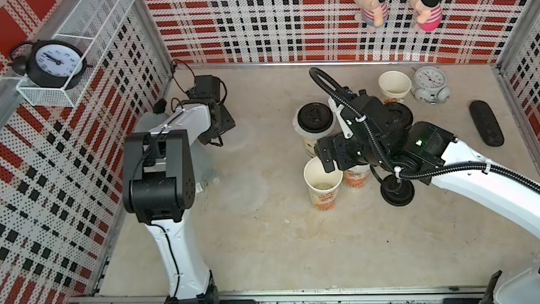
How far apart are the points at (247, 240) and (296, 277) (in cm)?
15.2
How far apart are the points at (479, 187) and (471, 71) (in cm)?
85.5
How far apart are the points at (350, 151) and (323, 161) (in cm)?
5.6
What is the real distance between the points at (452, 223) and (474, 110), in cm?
36.5
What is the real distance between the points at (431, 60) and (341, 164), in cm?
76.6
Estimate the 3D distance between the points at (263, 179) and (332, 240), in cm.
24.8
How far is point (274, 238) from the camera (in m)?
0.860
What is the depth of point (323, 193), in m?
0.780
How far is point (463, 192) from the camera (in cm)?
49.2
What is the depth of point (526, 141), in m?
1.063
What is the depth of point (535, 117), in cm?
110.8
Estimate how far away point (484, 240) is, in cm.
85.3
